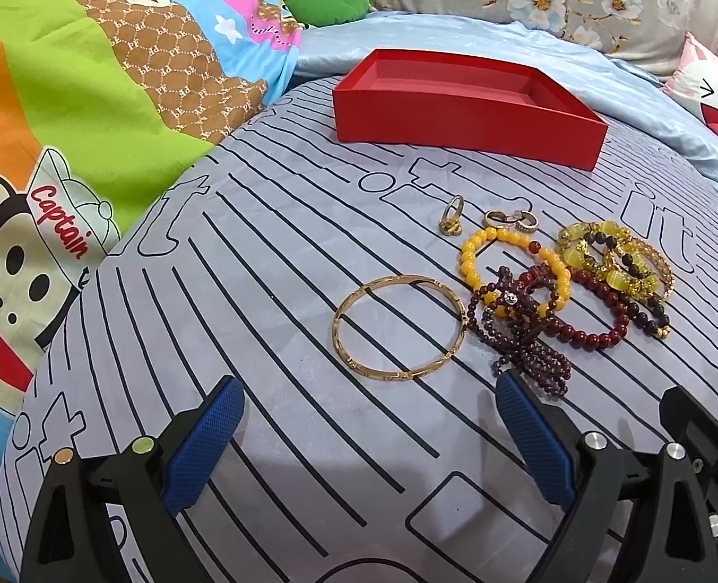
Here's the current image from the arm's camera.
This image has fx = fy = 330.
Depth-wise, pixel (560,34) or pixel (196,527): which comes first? That would be pixel (196,527).
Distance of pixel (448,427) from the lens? Maybe 0.116 m.
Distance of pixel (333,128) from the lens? The camera is 0.291 m from pixel (333,128).
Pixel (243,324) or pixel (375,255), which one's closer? pixel (243,324)
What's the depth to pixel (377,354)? Looks like 0.139 m.
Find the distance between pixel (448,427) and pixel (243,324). Somewhere around 0.105 m.
